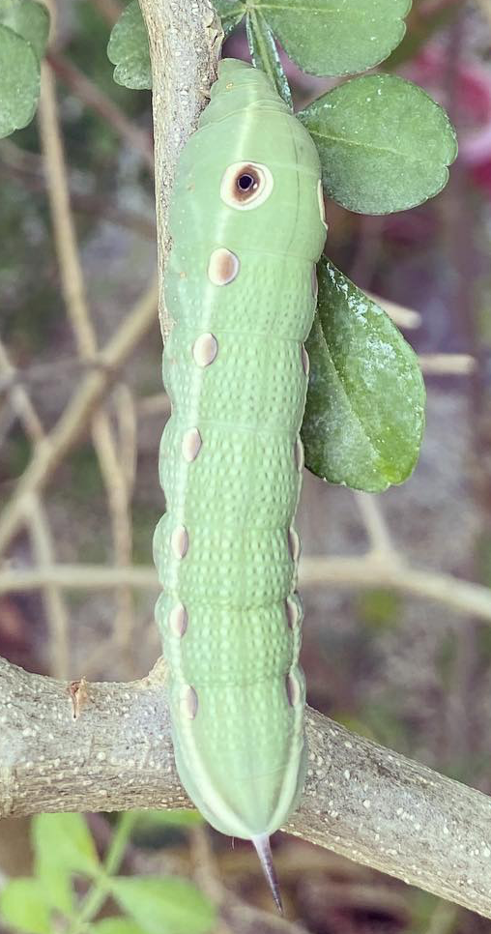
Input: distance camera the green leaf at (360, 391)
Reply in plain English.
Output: I'd say 0.142m.
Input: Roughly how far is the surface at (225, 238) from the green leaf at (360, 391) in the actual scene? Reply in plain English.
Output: Somewhere around 0.020m.
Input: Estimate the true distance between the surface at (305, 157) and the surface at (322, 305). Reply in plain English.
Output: About 0.016m.
